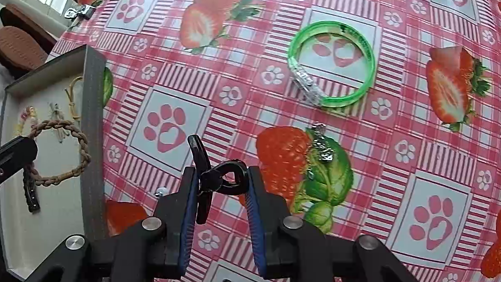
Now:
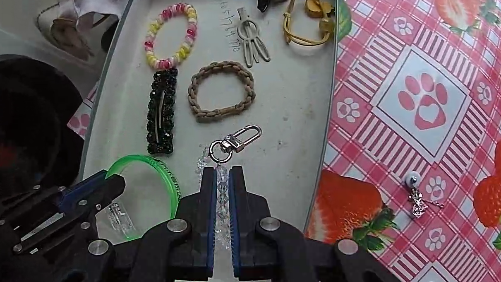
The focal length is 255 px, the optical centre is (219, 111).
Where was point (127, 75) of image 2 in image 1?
hidden
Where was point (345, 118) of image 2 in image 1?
[112, 160]
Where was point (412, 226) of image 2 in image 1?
hidden
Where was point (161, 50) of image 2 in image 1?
hidden
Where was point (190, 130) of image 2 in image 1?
[44, 191]
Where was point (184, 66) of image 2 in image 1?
hidden
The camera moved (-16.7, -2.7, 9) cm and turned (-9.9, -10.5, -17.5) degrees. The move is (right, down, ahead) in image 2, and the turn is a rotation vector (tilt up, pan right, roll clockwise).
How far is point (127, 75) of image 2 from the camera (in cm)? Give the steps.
In image 1: hidden, so can't triangulate
Depth by eye ~ 26.8 cm
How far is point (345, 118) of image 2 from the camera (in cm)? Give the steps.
In image 1: (112, 160)
Lens distortion: too large to triangulate
Depth by eye ~ 18.0 cm
